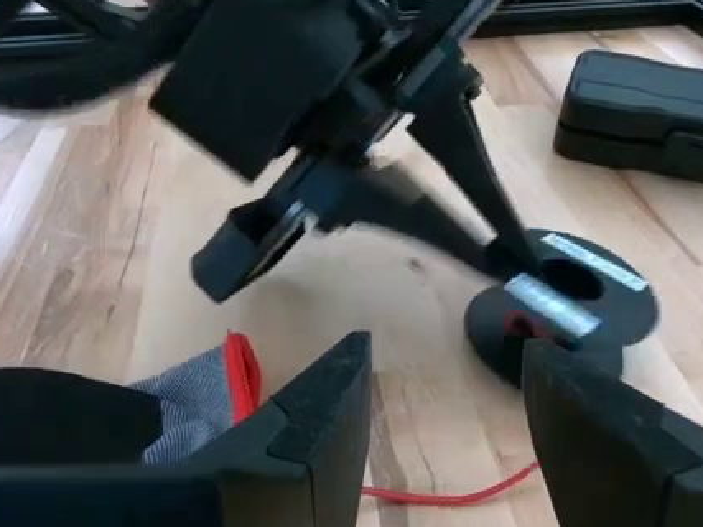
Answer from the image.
Q1. Kindly provide the distance between the spot at pixel [32, 282] and the spot at pixel [292, 333]. [m] Format: JSON
A1. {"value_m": 0.131}

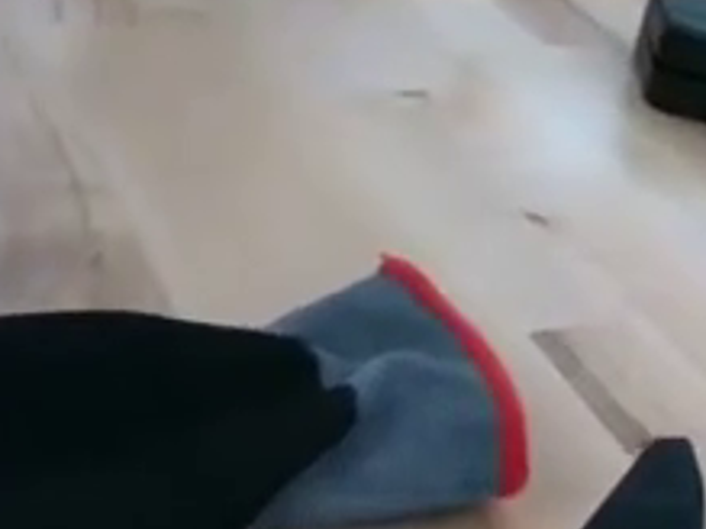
Q2. Kindly provide the distance between the spot at pixel [95, 282] and the spot at pixel [365, 340]. [m] Format: JSON
A2. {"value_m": 0.080}

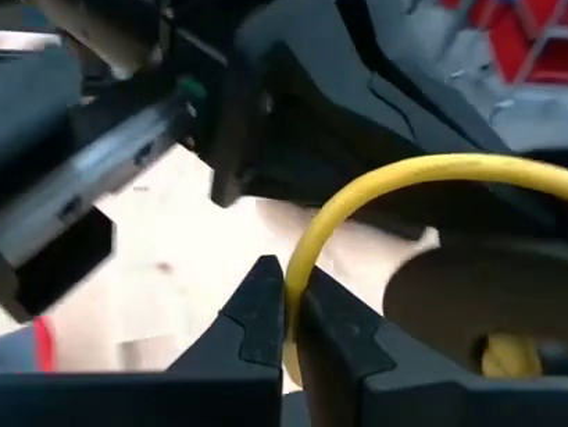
Q3. Kindly provide the distance between the spot at pixel [10, 381] and the spot at pixel [363, 303]. [m] Format: JSON
A3. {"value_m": 0.061}

